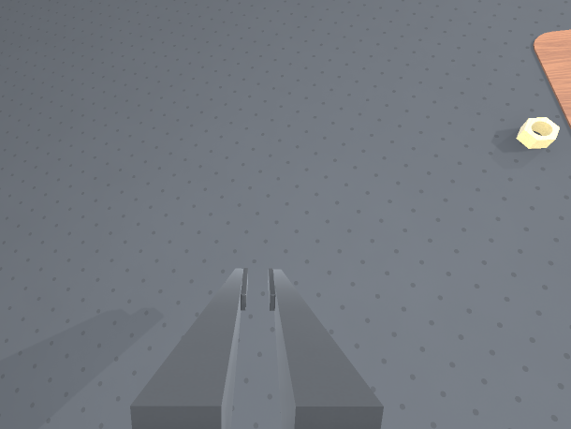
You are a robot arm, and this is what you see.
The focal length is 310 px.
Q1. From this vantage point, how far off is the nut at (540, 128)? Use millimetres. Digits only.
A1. 234

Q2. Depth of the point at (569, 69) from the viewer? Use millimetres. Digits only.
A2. 256

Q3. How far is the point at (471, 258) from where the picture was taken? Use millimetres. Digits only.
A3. 206

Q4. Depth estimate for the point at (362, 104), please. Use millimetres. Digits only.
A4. 265

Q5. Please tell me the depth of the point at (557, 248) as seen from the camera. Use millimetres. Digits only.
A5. 203

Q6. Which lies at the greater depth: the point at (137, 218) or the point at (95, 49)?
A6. point at (95, 49)

